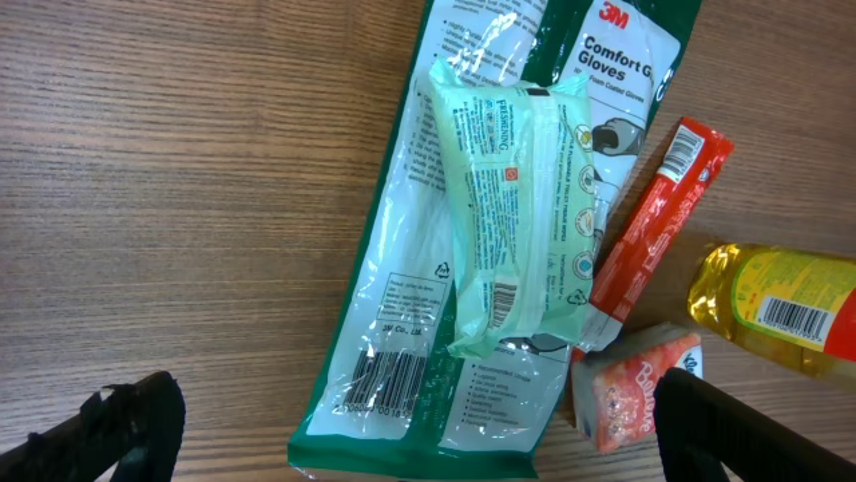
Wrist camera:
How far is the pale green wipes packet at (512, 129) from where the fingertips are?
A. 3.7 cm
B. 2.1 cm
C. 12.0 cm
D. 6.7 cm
C.
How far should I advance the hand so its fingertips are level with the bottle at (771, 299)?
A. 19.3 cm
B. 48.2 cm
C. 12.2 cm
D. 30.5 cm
C.
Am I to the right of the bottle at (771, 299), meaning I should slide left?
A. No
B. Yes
A.
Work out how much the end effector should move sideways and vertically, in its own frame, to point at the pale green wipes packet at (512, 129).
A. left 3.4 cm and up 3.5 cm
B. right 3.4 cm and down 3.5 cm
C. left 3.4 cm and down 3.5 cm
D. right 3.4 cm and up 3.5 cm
D.
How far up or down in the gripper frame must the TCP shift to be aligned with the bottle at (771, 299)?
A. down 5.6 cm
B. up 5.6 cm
A.
